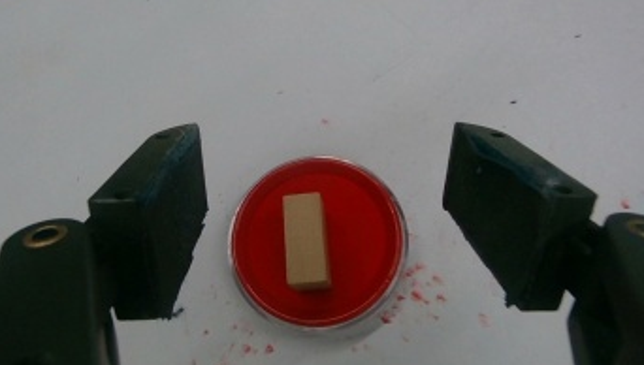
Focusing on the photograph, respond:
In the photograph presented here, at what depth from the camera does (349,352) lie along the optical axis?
17.6 cm

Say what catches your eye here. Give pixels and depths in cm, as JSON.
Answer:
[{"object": "small tan wooden block", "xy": [307, 239], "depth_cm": 17.2}, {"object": "round red dish", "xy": [362, 236], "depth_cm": 18.3}]

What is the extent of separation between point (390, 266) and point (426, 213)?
35 millimetres

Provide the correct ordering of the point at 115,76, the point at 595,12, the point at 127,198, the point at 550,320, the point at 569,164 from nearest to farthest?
the point at 127,198, the point at 550,320, the point at 569,164, the point at 595,12, the point at 115,76

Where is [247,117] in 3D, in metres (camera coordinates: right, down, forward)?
(-0.042, -0.036, 0.226)

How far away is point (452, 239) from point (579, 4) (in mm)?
154

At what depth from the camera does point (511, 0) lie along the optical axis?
23.5 centimetres

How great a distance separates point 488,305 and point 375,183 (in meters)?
0.07

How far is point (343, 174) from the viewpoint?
7.61 inches

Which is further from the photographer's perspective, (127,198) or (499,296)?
(499,296)

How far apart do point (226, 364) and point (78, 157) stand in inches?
5.74

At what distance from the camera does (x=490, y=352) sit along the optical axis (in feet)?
0.56

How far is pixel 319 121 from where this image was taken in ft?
0.72

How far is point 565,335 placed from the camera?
17.1cm

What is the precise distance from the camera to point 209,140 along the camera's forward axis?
22.4 cm

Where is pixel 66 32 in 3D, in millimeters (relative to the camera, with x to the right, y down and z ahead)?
(-173, -101, 267)

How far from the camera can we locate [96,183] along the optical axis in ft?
0.72
